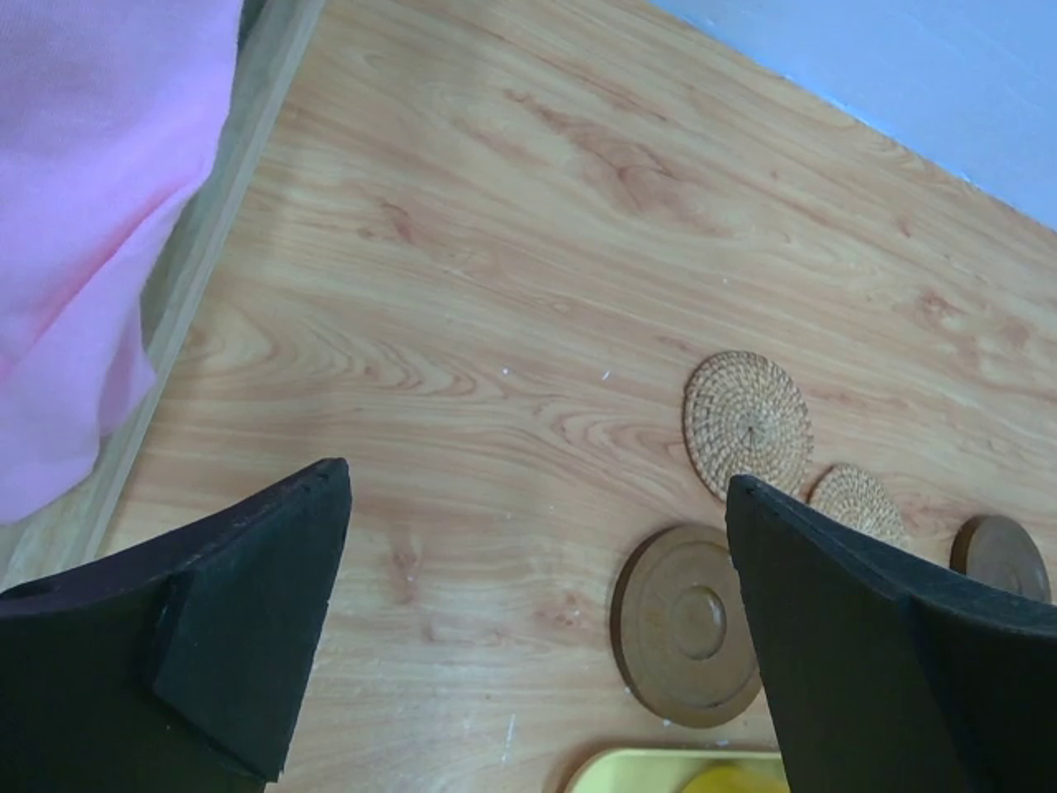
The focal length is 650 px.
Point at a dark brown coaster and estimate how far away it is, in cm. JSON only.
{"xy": [686, 622], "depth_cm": 36.2}
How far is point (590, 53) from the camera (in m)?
0.432
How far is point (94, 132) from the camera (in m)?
0.159
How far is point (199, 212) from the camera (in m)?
0.243
